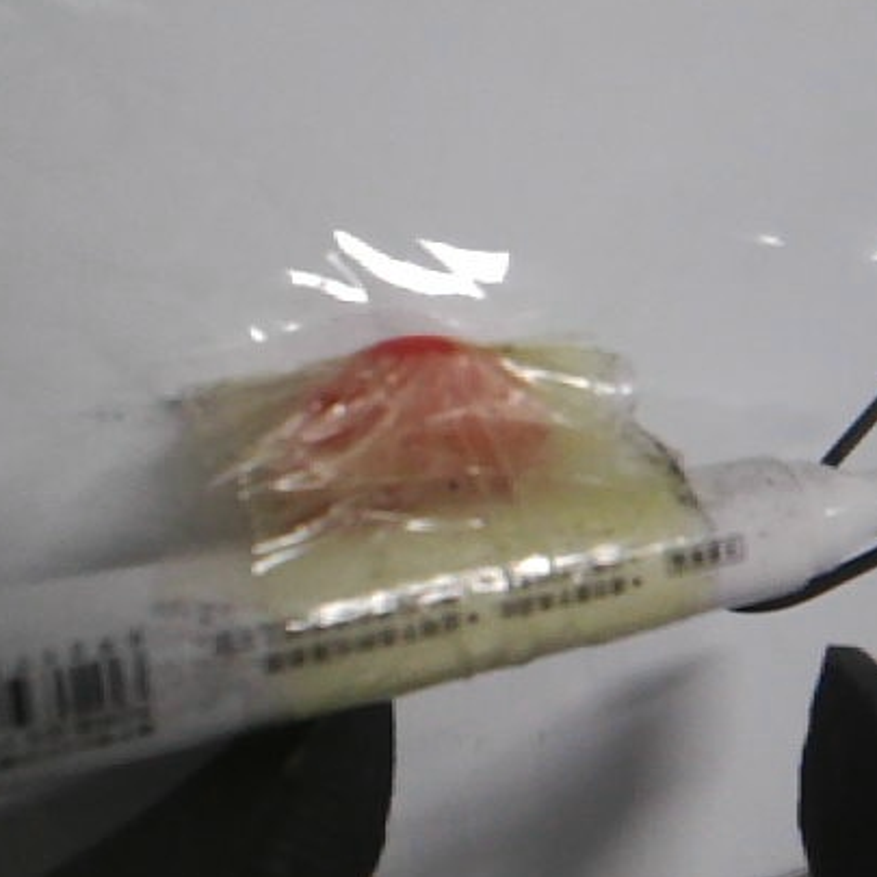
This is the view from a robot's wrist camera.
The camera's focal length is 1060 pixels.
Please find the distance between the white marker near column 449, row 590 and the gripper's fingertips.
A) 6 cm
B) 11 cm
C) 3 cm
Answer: C) 3 cm
